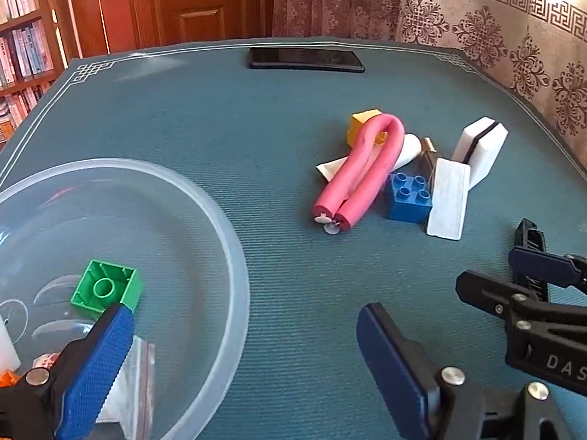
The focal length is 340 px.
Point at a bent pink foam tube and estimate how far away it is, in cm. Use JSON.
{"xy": [334, 205], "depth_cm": 21.6}
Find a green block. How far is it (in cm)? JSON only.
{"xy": [106, 283], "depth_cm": 17.6}
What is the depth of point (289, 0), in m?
0.797
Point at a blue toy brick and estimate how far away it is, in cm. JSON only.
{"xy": [410, 202], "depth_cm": 21.8}
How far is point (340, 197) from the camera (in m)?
0.221
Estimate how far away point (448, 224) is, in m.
0.215
